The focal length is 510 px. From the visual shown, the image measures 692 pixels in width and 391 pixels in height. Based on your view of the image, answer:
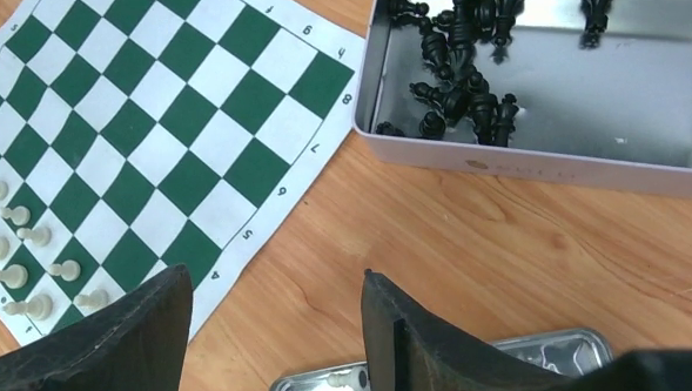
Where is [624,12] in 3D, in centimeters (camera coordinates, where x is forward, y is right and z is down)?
(31.1, 15.9, -10.5)

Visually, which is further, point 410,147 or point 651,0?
point 651,0

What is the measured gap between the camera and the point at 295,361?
1.031 ft

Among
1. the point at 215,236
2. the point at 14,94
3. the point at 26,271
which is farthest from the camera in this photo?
the point at 14,94

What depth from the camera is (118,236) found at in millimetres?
362

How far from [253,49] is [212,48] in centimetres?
3.5

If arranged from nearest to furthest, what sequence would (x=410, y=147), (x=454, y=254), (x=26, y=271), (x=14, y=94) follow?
(x=410, y=147) → (x=454, y=254) → (x=26, y=271) → (x=14, y=94)

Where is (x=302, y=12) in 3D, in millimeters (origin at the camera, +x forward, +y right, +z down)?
(362, -32, -130)

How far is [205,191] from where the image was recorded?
0.352 m

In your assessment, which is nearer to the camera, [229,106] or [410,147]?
[410,147]

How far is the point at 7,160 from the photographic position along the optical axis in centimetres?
40.4

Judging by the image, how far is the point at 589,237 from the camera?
0.292 metres

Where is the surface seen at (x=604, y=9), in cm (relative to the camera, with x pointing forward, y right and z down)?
(30.3, 14.4, -10.4)

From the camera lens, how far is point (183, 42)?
0.383 metres

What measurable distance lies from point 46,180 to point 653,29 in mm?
433

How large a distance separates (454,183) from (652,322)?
4.96 inches

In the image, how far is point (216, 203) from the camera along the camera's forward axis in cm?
34.7

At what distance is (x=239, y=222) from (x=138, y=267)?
8.6 cm

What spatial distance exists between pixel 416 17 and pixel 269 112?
115 millimetres

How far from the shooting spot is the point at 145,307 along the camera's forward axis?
4.21 inches

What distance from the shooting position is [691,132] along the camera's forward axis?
291mm

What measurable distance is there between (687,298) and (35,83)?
19.12 inches
